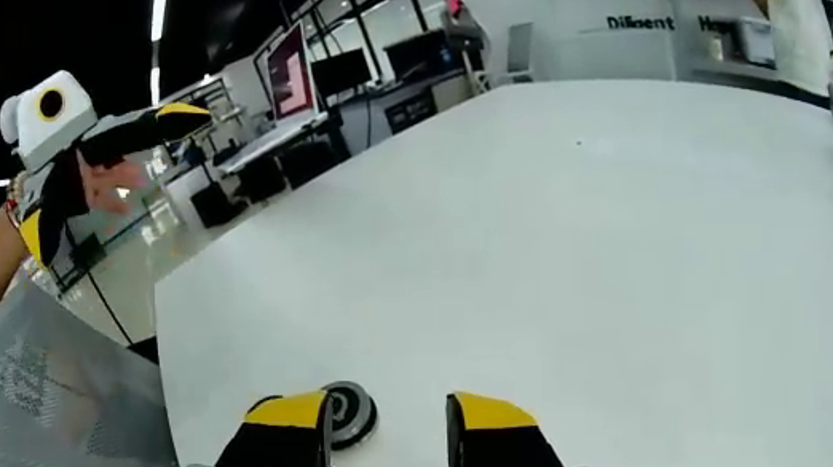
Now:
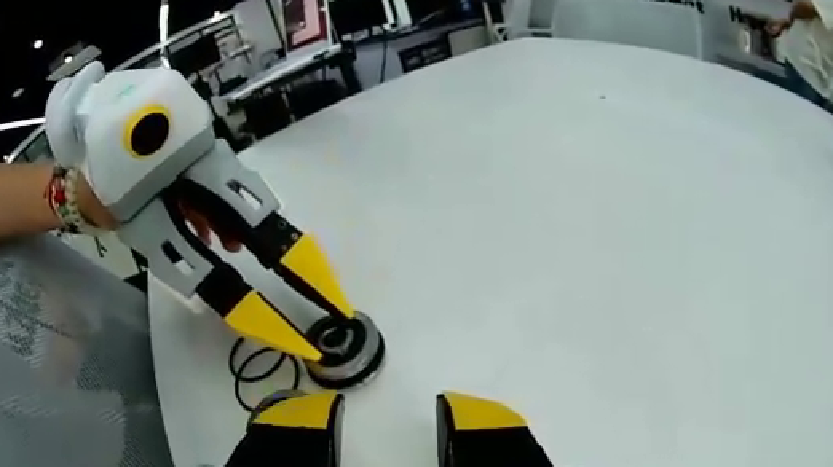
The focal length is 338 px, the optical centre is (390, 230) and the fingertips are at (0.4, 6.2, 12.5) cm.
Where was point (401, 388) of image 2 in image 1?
[394, 443]
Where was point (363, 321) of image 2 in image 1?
[355, 389]
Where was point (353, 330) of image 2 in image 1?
[347, 398]
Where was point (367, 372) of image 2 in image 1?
[362, 433]
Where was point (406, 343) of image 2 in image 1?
[399, 395]
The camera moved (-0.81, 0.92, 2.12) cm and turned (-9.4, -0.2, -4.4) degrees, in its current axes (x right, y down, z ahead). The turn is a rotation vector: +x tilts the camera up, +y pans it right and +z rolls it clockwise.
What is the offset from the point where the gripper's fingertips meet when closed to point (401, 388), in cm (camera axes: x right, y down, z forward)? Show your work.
In image 1: (394, 443)
Lens distortion: too large to triangulate
Depth by eye ≈ 15.3 cm
Right of the camera ≈ 0.5 cm
Down from the camera ≈ 7.7 cm
Offset = (right, down, depth) - fingertips = (0.5, 7.7, 15.3) - (0.4, 6.2, 12.5) = (0.1, 1.5, 2.8) cm
Is that point where the fingertips would close? no
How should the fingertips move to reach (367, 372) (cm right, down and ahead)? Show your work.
In image 1: (362, 433)
Lens distortion: too large to triangulate
Depth by eye ≈ 15.6 cm
Right of the camera ≈ -1.1 cm
Down from the camera ≈ 7.0 cm
Offset = (right, down, depth) - fingertips = (-1.1, 7.0, 15.6) - (0.4, 6.2, 12.5) = (-1.5, 0.8, 3.1) cm
Is that point where the fingertips would close? no
